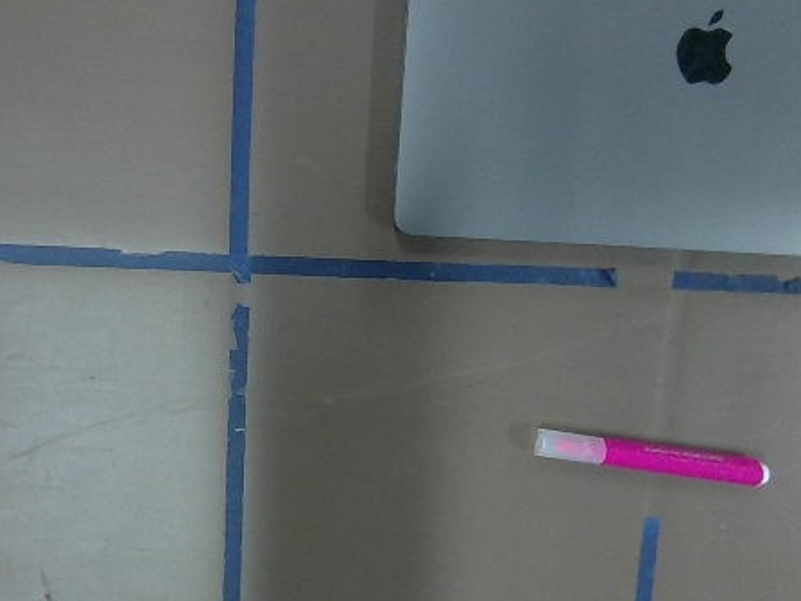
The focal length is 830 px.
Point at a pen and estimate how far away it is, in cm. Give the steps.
Position in the image: (647, 456)
Endpoints: (534, 441), (769, 473)
Size in the image = sqrt((769 - 534)^2 + (473 - 441)^2) = 237 px
Real size: about 13.7 cm
Distance = focal length * real size / size in the image = 830 * 13.7 / 237 = 48.0 cm
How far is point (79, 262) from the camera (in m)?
0.441
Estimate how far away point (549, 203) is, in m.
0.438
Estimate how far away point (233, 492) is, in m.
0.465
